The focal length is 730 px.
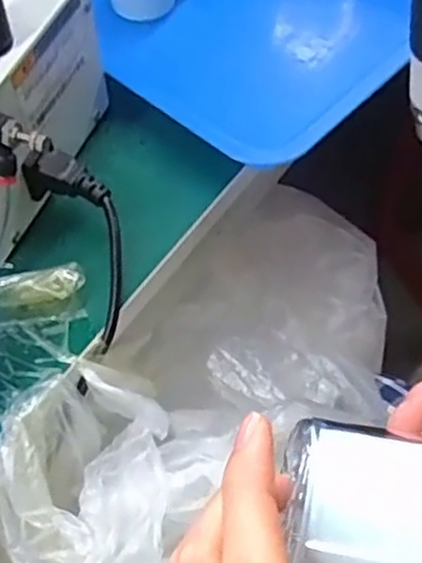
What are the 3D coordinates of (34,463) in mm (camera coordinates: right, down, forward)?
(-99, 102, 400)

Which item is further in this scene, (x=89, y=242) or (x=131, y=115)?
(x=131, y=115)

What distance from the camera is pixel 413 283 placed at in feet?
3.808

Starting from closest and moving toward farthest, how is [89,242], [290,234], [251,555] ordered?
1. [251,555]
2. [89,242]
3. [290,234]

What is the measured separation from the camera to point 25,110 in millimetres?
446

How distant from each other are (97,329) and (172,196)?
0.113m

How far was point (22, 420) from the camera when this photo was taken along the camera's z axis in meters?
0.405

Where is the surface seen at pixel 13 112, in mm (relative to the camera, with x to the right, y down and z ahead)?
(-111, -93, 433)

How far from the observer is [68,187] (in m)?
0.466

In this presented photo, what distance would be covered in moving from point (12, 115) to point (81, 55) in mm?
81

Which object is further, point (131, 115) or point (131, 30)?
point (131, 30)

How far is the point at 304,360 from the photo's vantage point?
0.590 m

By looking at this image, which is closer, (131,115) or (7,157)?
(7,157)

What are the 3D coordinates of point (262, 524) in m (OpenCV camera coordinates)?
(0.012, 0.056, 0.162)

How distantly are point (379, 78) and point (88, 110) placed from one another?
0.199m

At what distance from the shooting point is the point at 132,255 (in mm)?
499

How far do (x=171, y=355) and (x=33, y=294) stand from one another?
16.7cm

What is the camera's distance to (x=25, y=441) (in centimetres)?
40.1

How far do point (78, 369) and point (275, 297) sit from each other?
0.254m

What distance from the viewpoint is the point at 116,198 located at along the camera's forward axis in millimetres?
508

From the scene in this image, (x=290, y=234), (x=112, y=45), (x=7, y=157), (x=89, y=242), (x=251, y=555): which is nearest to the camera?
(x=251, y=555)

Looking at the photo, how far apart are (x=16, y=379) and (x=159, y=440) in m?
0.092

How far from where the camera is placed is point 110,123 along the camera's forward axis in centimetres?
54.8
